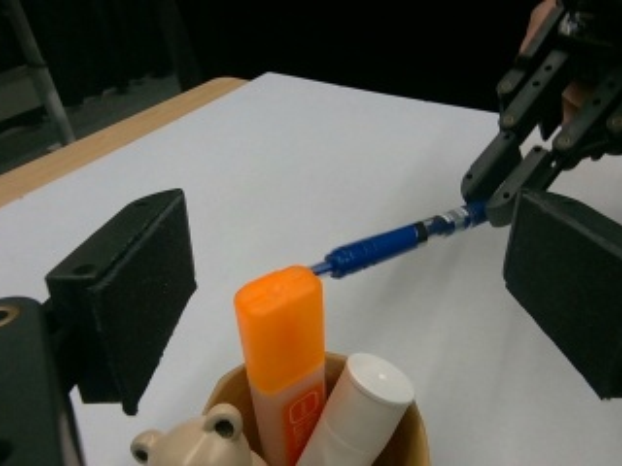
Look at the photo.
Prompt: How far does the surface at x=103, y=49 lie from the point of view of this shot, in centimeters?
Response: 219.1 centimeters

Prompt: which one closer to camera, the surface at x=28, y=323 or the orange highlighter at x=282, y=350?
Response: the surface at x=28, y=323

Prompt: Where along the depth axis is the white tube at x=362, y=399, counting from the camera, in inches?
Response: 5.1 inches

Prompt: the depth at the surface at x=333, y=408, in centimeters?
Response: 13.8 centimeters

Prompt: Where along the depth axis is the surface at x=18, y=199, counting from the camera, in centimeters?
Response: 38.8 centimeters

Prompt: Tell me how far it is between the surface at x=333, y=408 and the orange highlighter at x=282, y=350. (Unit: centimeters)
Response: 2.9 centimeters

